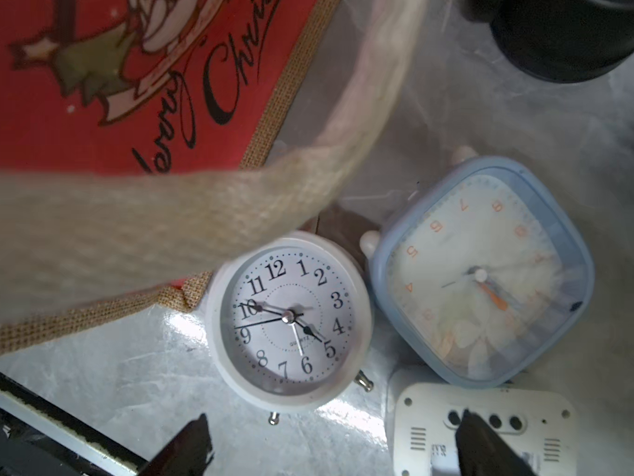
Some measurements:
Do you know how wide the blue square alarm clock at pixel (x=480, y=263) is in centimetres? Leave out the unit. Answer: 9.1
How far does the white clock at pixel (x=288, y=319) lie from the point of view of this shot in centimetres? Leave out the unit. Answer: 15.6
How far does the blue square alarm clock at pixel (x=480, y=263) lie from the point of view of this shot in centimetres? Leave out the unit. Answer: 15.4
